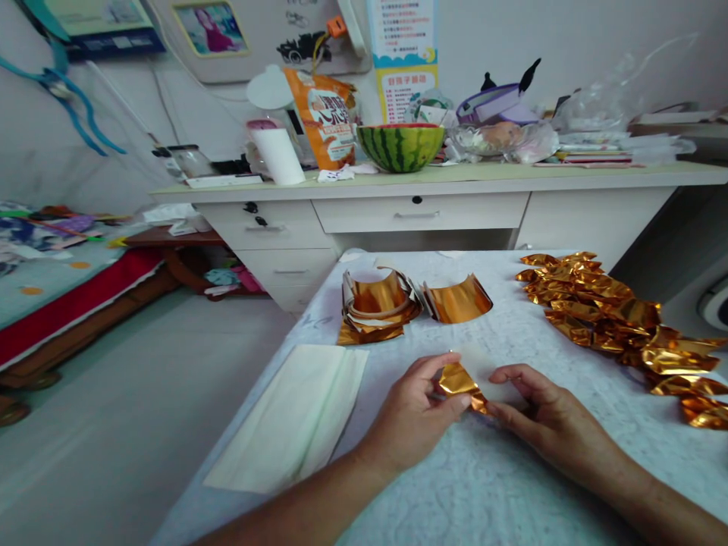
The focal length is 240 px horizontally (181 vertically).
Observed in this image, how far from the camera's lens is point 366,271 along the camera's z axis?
0.558 m

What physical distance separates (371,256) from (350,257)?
5.8 centimetres

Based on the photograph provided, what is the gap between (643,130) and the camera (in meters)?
0.506

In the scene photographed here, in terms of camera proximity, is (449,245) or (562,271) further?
(449,245)

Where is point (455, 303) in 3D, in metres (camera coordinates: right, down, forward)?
(0.161, 0.071, 0.394)

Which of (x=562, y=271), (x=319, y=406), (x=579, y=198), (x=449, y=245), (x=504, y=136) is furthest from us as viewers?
(x=449, y=245)

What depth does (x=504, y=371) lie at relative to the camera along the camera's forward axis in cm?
22.6

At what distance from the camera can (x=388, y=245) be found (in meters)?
1.098

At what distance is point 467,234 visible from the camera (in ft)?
3.300

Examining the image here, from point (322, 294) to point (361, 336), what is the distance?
0.155 meters

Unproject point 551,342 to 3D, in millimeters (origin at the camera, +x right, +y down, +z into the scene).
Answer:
(279, 139, 306)

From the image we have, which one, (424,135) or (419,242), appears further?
(419,242)

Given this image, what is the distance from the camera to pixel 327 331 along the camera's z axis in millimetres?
425

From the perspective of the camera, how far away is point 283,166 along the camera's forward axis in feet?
1.803

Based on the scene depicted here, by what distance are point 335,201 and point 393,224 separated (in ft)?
0.494

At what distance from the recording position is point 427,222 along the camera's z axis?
56.5 centimetres

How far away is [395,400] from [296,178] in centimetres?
59.3

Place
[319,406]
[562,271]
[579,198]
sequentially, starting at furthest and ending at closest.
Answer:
[579,198], [562,271], [319,406]

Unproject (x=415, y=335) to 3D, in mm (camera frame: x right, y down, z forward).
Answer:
(85, 134, 374)

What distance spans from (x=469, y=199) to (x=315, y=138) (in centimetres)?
47.0

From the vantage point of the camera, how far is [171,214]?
1245 mm

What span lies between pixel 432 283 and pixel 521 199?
1.057ft

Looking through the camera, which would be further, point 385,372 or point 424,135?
point 424,135
